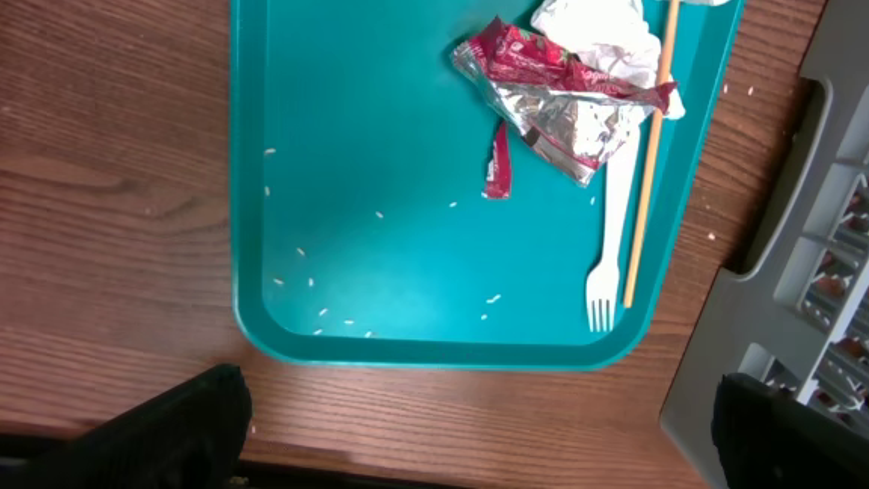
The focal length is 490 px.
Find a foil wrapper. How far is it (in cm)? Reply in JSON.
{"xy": [596, 113], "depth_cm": 30.4}
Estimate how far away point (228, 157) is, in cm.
30.2
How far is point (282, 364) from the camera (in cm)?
35.8
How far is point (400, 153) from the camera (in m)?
0.316
